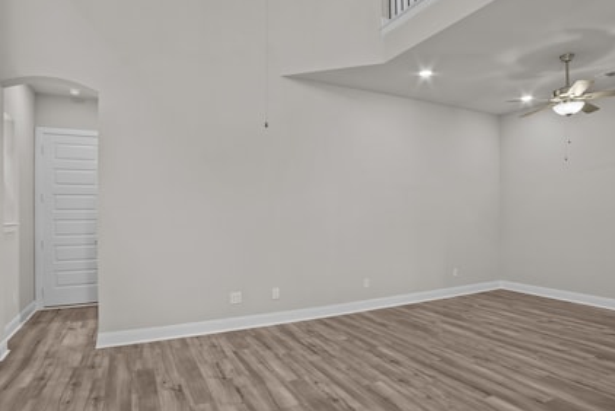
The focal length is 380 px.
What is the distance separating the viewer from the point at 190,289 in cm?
401

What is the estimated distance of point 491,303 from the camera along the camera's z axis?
17.3 feet

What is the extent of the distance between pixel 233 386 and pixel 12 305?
3016 millimetres

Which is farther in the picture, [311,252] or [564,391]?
[311,252]

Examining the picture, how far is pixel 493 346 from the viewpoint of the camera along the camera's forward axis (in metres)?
3.58

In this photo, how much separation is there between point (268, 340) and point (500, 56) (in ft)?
12.8

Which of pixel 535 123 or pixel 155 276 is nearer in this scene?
pixel 155 276

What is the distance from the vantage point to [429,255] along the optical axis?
562cm

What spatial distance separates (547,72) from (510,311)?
9.95 feet

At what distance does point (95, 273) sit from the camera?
211 inches

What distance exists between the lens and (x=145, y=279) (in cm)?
383

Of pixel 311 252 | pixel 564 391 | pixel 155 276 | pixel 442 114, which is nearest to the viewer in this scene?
pixel 564 391

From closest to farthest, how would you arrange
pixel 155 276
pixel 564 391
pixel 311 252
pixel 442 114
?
pixel 564 391, pixel 155 276, pixel 311 252, pixel 442 114

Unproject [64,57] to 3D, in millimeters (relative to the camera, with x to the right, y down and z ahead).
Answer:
(-2279, -1388, 3622)

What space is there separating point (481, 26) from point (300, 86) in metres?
2.07

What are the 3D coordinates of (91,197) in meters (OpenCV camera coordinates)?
(-3.00, -0.11, 5.29)

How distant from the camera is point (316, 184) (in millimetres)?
4744

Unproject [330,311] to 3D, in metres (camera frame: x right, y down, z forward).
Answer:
(0.29, 1.35, 4.75)

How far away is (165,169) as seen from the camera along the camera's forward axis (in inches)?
155

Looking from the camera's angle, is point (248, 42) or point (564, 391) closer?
point (564, 391)

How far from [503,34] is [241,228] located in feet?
10.8

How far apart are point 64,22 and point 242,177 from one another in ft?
7.19

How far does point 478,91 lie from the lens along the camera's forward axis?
207 inches
